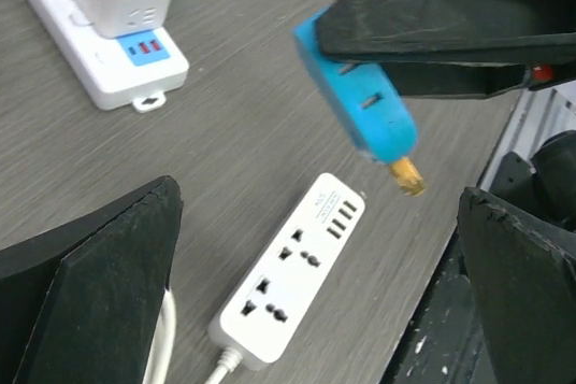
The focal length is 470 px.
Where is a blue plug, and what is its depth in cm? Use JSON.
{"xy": [362, 101], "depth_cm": 14.4}
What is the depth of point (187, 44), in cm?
44.8
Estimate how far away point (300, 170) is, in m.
0.429
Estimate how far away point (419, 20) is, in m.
0.137
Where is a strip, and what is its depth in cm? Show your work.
Location: (290, 270)
Endpoints: (248, 273), (304, 315)
Apparent size = √((304 - 248)² + (315 - 273)²) = 70 px
Physical size ≈ 4.9 cm
Distance from the camera = focal length × physical size / apparent size = 470 × 4.9 / 70 = 32.9 cm
